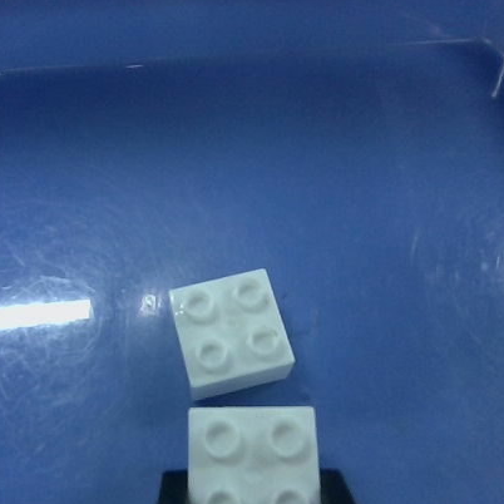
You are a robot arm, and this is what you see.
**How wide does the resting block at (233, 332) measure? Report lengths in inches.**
Around 1.3 in.

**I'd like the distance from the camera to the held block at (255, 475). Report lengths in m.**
Around 0.146 m.

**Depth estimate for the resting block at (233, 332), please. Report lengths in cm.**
Around 17.9 cm.

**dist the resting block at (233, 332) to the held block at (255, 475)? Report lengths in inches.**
Around 1.9 in.

